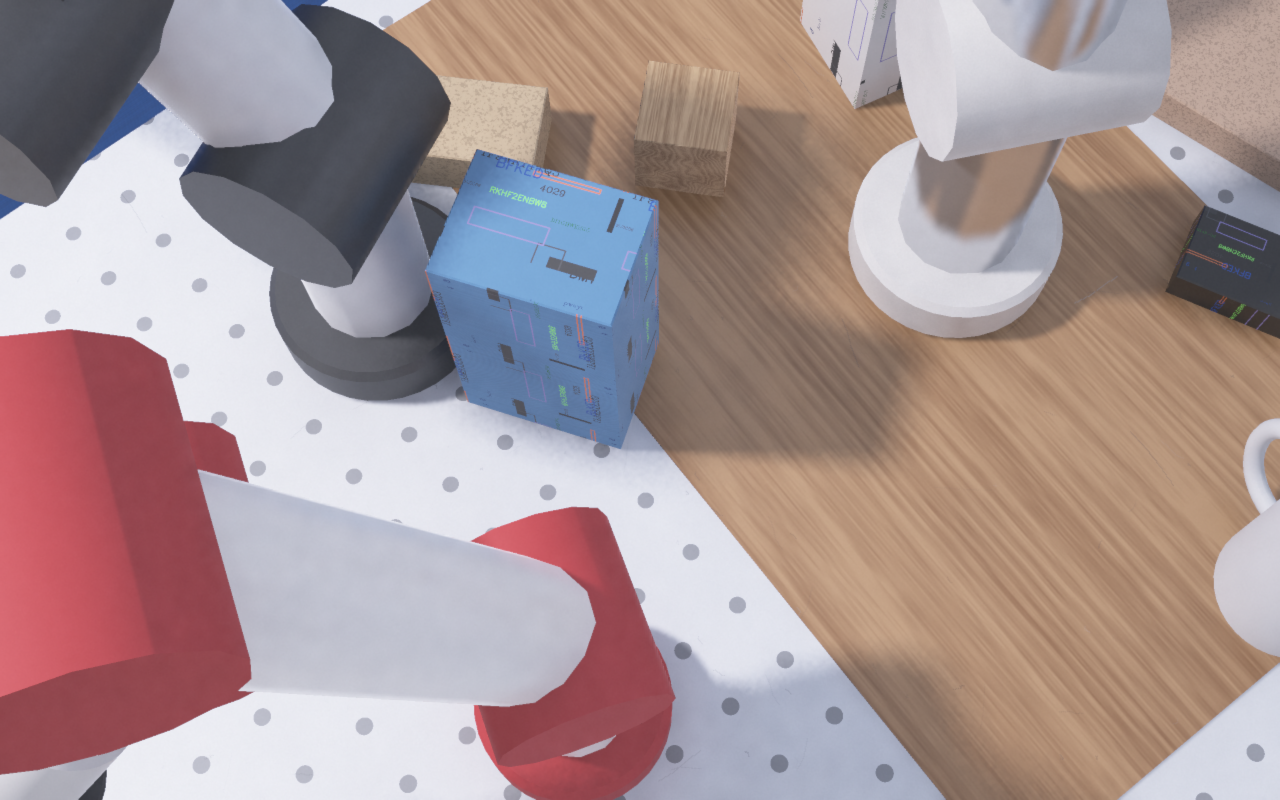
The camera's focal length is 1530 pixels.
range to the spot at x=722, y=153 - 32.4 in.
distance from camera to the cube at x=685, y=128 - 32.5 in.
the box at x=549, y=295 distance from lens - 26.3 in.
extra camera distance the spot at x=477, y=119 compared to the spot at x=610, y=620 - 10.6 in.
lens-to-spot at x=517, y=439 distance - 32.2 in.
point-to-point distance the spot at x=722, y=153–the cube at x=685, y=128 - 1.0 in.
